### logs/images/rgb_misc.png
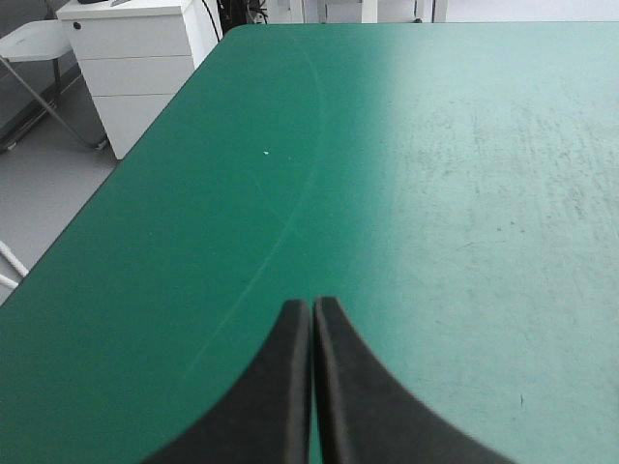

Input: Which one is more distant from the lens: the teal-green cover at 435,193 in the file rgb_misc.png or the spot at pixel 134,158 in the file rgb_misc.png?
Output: spot at pixel 134,158 in the file rgb_misc.png
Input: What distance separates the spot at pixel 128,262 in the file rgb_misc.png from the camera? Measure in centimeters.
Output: 38.6
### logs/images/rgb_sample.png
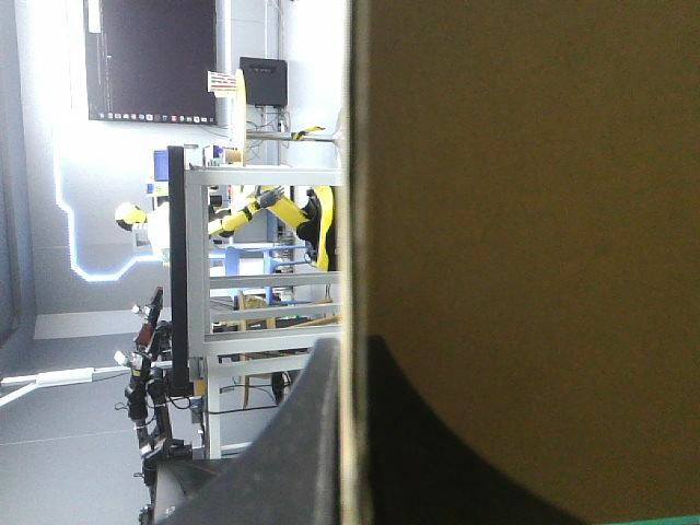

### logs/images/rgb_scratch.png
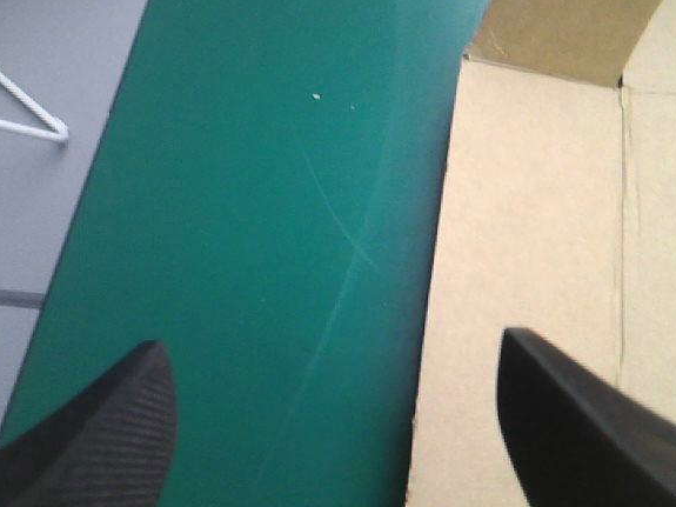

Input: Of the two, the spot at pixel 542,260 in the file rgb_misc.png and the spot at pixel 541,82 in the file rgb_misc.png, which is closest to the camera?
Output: spot at pixel 542,260 in the file rgb_misc.png
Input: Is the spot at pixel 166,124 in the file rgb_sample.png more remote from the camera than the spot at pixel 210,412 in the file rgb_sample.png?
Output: Yep.
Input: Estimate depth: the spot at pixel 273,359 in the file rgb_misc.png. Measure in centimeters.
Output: 8.7
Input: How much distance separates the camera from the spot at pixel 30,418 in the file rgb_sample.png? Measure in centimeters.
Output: 384.7
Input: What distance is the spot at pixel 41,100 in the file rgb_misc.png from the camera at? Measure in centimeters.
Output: 188.5
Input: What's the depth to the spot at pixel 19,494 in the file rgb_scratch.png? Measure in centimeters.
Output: 6.9
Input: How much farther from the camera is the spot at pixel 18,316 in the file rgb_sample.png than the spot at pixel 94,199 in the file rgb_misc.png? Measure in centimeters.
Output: 467.3
